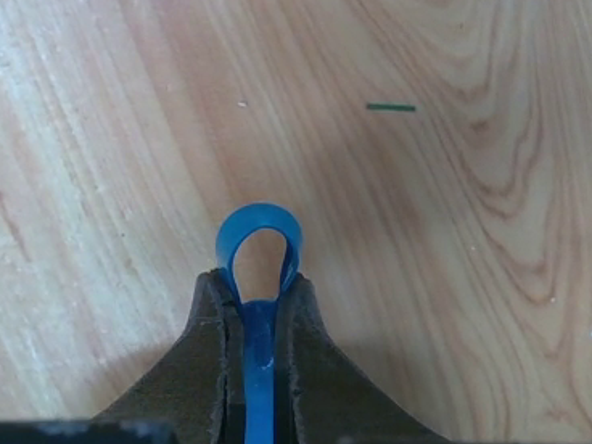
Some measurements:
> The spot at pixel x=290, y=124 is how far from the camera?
181 mm
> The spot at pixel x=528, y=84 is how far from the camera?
186 mm
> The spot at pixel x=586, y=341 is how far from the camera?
211 mm
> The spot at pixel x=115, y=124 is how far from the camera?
176 mm
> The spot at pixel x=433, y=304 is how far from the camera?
201 mm
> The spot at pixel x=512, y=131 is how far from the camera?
189 mm
